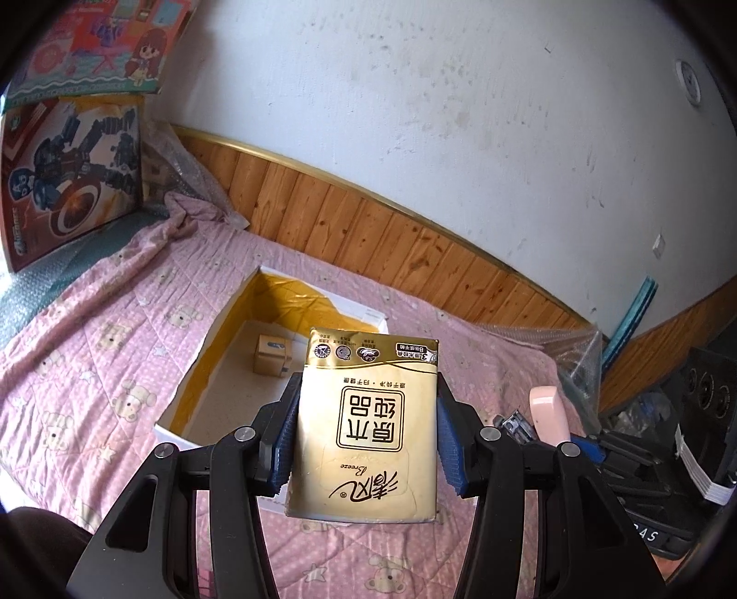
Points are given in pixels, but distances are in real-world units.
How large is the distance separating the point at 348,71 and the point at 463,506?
0.936m

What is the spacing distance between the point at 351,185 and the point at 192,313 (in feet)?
1.630

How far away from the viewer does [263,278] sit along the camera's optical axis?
0.429 metres

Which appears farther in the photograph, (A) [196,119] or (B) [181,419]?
(A) [196,119]

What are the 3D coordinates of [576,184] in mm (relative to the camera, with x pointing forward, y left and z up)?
(642, -659, 375)

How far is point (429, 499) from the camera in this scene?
0.261 feet

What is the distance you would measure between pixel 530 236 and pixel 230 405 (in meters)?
0.872

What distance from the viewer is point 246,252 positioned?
65.0cm

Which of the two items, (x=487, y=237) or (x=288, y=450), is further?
(x=487, y=237)

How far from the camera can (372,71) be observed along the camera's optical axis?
20.96 inches

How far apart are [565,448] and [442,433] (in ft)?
0.143

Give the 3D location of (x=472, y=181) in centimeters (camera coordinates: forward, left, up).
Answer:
(67.8, -29.0, 33.4)

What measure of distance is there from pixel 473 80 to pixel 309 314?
70.9cm

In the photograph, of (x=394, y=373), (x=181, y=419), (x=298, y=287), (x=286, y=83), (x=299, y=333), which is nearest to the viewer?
(x=394, y=373)

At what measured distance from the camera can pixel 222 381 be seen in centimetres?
35.9

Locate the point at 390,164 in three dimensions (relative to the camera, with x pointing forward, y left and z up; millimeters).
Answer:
(667, -65, 361)

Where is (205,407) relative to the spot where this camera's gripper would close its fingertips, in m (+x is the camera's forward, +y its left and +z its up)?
(0.184, 0.210, -0.100)

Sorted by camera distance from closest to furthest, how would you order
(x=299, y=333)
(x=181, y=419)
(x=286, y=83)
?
(x=181, y=419) → (x=299, y=333) → (x=286, y=83)

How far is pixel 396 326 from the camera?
2.266 ft

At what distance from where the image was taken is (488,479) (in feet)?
0.201

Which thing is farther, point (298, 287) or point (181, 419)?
point (298, 287)

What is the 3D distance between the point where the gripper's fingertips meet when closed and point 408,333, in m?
0.569

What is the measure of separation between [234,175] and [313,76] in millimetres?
345

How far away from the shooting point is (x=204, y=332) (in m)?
0.415

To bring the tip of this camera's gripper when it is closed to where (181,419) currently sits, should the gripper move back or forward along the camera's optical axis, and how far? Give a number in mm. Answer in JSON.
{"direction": "forward", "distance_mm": 107}

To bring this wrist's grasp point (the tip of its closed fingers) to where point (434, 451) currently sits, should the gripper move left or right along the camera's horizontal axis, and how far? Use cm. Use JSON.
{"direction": "right", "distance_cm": 2.5}

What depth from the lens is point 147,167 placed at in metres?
0.549
